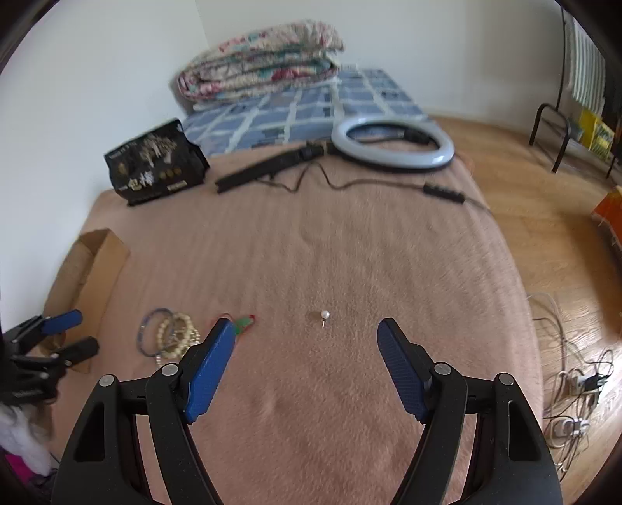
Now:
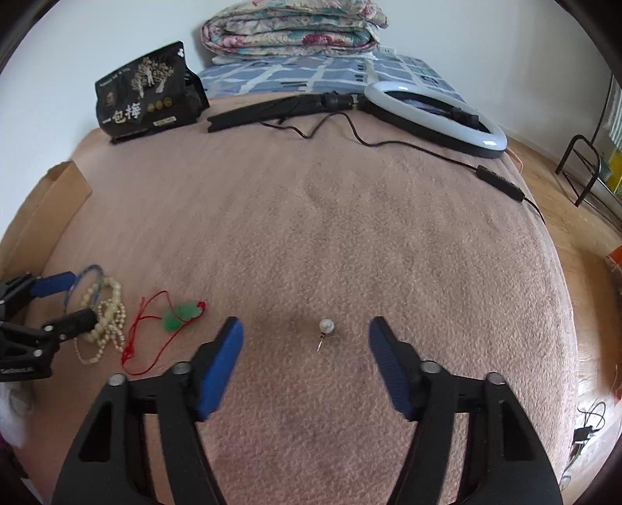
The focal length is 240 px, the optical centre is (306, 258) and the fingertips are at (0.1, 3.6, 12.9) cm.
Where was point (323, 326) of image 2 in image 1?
[323, 315]
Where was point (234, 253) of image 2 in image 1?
[264, 283]
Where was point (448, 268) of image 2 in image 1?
[396, 269]
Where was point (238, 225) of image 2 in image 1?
[262, 266]
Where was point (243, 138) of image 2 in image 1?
[247, 197]
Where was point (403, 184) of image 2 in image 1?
[364, 216]
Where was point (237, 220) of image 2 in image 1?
[261, 262]
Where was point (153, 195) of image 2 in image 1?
[192, 251]
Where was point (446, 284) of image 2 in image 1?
[395, 279]
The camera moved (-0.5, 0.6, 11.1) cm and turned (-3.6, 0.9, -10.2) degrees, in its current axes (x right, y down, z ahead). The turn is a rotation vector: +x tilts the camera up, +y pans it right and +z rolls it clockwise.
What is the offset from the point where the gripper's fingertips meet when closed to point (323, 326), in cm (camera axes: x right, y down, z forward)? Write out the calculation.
In image 1: (323, 315)
Lens distortion: small
With the camera's turn undone = (323, 315) rotated by (3.6, -0.9, 10.2) degrees = (310, 301)
Shift in y = 301 − 326 = -25 px
Pixels from centre = 301 − 258 = 43 px
Depth = (focal length × move down − pixels from centre × move ahead) ÷ shift = (240 × 0.6 − 43 × 11.1) ÷ (-25) = (144 − 477.3) ÷ (-25) = -333.3 ÷ (-25) = 13.3 cm
Right of the camera = (x − centre x) × depth ÷ focal length = (323 − 306) × 13.3 ÷ 240 = 0.9 cm
Down from the camera = (y − centre y) × depth ÷ focal length = (326 − 258) × 13.3 ÷ 240 = 3.8 cm
Offset = (right, down, depth) − fingertips = (0.9, 3.8, 13.3) − (0.1, 3.6, 12.9) = (0.8, 0.2, 0.4) cm
Is that point where the fingertips would close? yes
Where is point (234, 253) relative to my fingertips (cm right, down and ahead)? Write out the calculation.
In image 1: (264, 283)
Lens distortion: small
With the camera's turn undone = (264, 283) rotated by (3.6, -0.9, 10.2) degrees = (258, 260)
Shift in x = 258 − 234 = 24 px
Pixels from centre = 258 − 306 = -48 px
Depth = (focal length × move right − pixels from centre × move ahead) ÷ shift = (240 × (-0.5) − (-48) × 11.1) ÷ 24 = (-120 − (-532.8)) ÷ 24 = 412.8 ÷ 24 = 17.2 cm
Right of the camera = (x − centre x) × depth ÷ focal length = (234 − 306) × 17.2 ÷ 240 = -5.2 cm
Down from the camera = (y − centre y) × depth ÷ focal length = (253 − 258) × 17.2 ÷ 240 = -0.4 cm
Offset = (right, down, depth) − fingertips = (-5.2, -0.4, 17.2) − (0.1, 3.6, 12.9) = (-5.3, -4.0, 4.3) cm
Is that point where the fingertips would close? no
